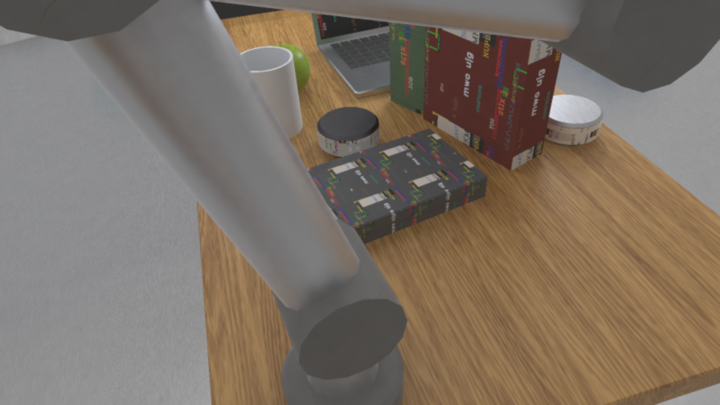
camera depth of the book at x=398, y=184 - 61.4 cm
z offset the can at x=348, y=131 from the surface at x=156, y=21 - 50.2 cm
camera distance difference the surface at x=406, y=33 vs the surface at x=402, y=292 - 20.2 cm
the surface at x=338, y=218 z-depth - 57.5 cm
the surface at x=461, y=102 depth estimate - 69.2 cm
